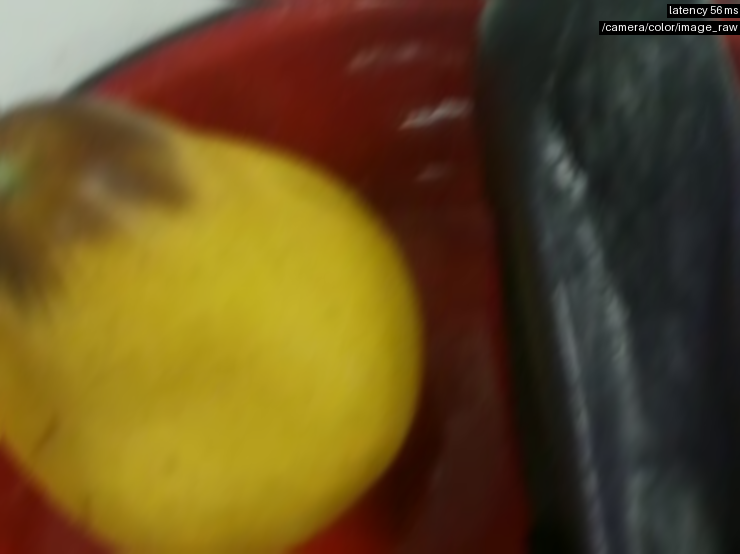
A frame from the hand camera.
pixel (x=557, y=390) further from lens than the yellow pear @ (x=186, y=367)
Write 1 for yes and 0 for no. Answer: 0
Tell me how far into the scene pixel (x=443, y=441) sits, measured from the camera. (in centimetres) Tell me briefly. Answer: Around 24.6 cm.
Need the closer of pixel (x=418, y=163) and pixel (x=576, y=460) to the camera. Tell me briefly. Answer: Pixel (x=576, y=460), I think.
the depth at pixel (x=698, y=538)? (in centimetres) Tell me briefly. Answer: It's about 15.1 cm away.
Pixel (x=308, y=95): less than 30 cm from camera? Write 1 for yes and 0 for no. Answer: 1
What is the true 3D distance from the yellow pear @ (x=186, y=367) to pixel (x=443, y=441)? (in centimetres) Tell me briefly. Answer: ~6.9 cm
